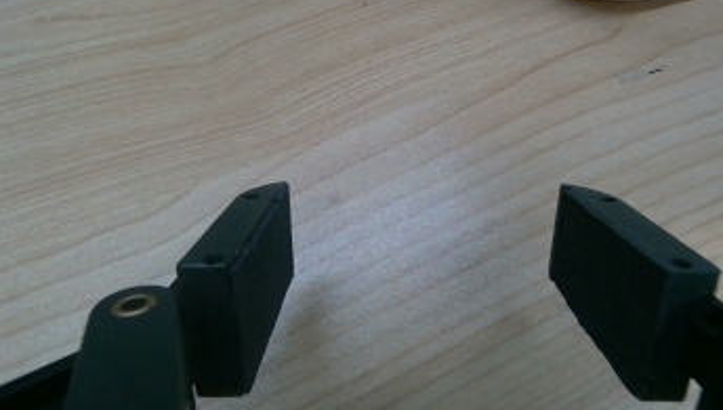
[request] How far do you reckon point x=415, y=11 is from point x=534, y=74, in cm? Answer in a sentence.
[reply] The segment joining point x=415, y=11 and point x=534, y=74 has a length of 5.0 centimetres.
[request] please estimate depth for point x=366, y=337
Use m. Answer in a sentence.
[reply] Point x=366, y=337 appears at a camera distance of 0.115 metres.
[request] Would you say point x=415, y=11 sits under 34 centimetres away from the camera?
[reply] yep
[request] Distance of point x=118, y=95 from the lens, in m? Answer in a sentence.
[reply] The estimated depth of point x=118, y=95 from the camera is 0.151 metres.
